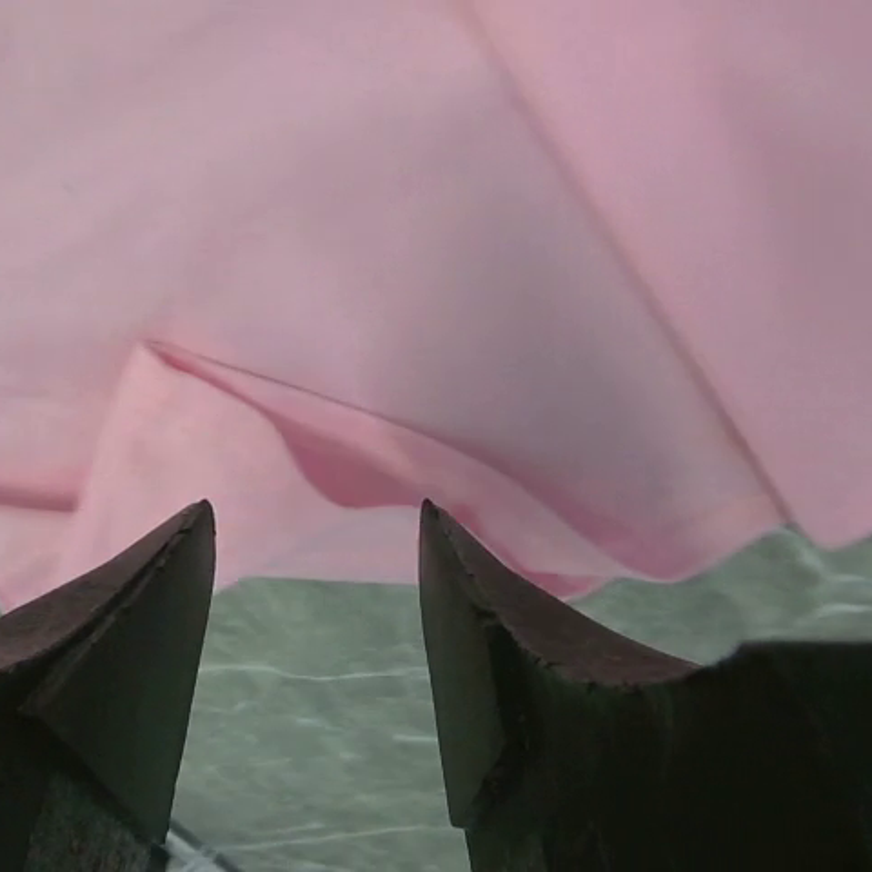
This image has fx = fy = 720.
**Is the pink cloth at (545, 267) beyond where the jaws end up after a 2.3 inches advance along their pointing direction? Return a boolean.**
true

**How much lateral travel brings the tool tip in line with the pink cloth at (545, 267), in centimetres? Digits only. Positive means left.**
-6.2

